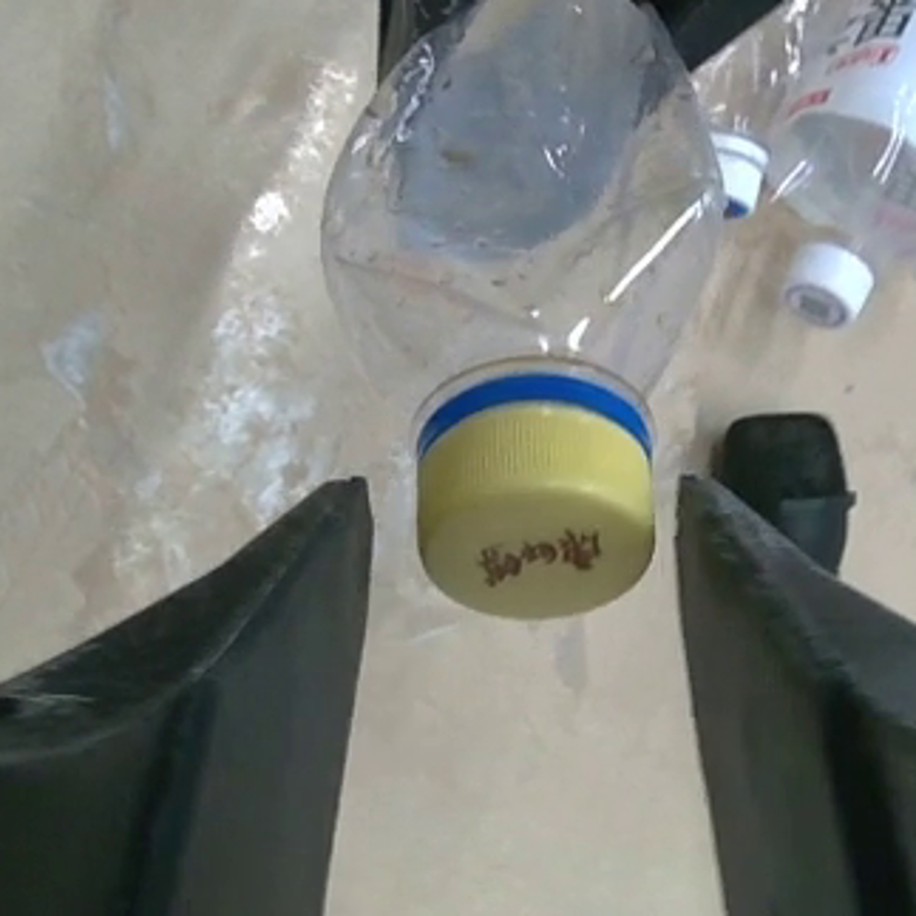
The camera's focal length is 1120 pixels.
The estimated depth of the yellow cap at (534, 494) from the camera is 5.1 inches.
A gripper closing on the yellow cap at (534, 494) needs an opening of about 1.1 inches.
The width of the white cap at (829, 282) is 1.1 inches.
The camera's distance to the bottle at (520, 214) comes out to 6.1 inches.
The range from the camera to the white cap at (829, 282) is 15.5 inches.
